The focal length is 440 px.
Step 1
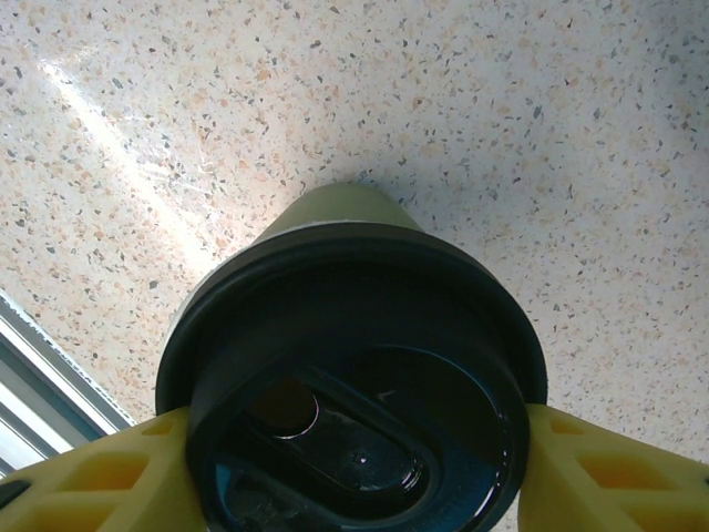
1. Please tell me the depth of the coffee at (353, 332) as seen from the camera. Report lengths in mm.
around 71 millimeters
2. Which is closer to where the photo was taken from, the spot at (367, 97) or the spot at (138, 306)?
the spot at (367, 97)
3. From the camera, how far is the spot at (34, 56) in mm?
around 169 millimeters
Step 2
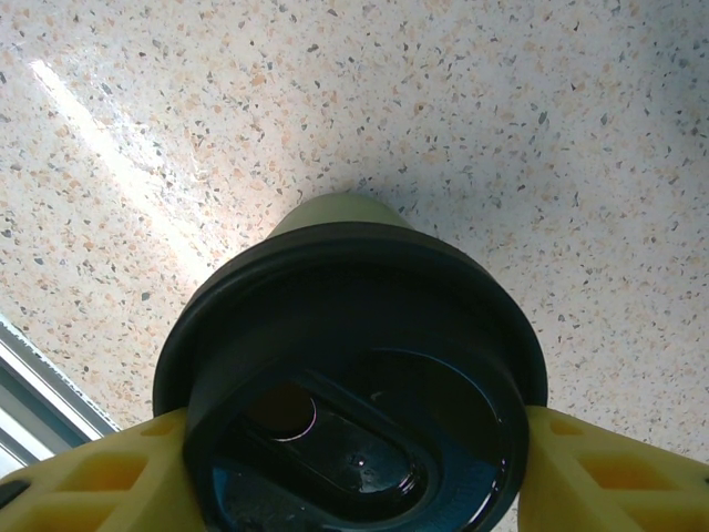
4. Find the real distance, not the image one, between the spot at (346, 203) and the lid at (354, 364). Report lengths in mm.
around 96 millimeters
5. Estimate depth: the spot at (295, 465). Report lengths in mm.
around 87 millimeters
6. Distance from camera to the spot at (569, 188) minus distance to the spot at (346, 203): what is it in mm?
around 26 millimeters
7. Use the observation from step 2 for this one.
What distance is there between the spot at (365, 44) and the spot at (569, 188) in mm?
around 106 millimeters
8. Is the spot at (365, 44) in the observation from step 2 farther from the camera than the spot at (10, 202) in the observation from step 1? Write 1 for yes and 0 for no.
0
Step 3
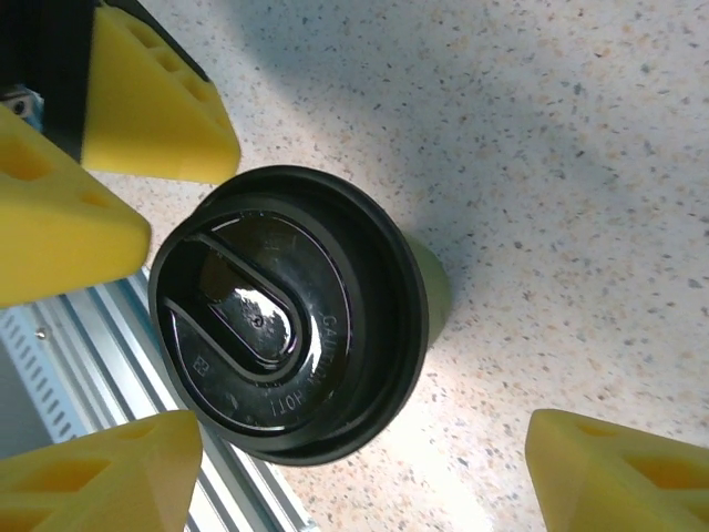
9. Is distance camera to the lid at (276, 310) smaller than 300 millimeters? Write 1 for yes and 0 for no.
1
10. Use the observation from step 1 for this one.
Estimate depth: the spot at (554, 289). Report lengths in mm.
around 217 millimeters
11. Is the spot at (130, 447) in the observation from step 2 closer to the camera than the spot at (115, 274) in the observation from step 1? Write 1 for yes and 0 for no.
1
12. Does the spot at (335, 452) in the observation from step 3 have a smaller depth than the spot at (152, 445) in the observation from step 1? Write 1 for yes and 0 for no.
0
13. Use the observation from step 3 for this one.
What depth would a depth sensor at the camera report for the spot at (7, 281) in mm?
around 87 millimeters
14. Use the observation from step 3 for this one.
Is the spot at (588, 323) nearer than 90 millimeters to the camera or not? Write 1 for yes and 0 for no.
0
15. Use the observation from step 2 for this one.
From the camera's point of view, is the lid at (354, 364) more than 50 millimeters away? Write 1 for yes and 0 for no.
1
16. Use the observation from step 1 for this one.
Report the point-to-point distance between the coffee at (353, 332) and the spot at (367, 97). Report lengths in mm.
around 136 millimeters
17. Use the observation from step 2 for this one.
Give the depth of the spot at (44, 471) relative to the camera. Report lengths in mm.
around 67 millimeters
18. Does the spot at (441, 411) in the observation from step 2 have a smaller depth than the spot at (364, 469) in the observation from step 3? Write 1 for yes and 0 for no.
1
